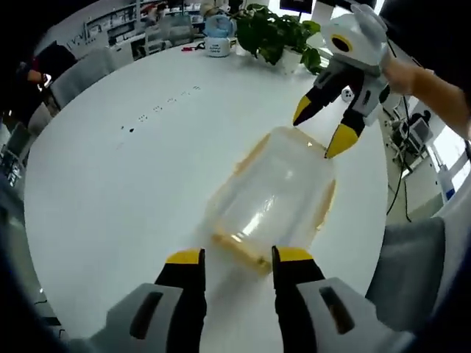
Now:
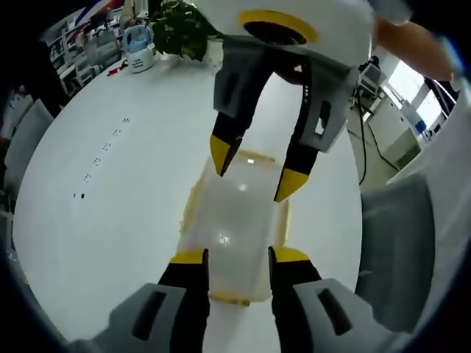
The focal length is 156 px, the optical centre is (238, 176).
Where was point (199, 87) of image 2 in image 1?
[268, 85]
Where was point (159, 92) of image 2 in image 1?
[232, 77]
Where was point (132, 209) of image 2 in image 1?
[182, 153]
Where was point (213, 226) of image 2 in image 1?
[256, 191]
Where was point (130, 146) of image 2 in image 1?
[197, 107]
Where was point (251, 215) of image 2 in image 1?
[292, 195]
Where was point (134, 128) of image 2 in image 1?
[204, 95]
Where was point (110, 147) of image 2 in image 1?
[176, 102]
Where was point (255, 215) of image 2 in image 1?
[296, 196]
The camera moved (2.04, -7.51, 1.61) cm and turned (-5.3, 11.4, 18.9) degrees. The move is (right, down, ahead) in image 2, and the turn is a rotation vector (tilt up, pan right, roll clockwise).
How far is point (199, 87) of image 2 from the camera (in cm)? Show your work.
Same point in image 1: (268, 85)
Lens distortion: too large to triangulate
Depth ≈ 38.2 cm
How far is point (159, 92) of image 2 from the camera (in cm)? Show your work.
Same point in image 1: (232, 77)
Lens distortion: too large to triangulate
Depth ≈ 35.7 cm
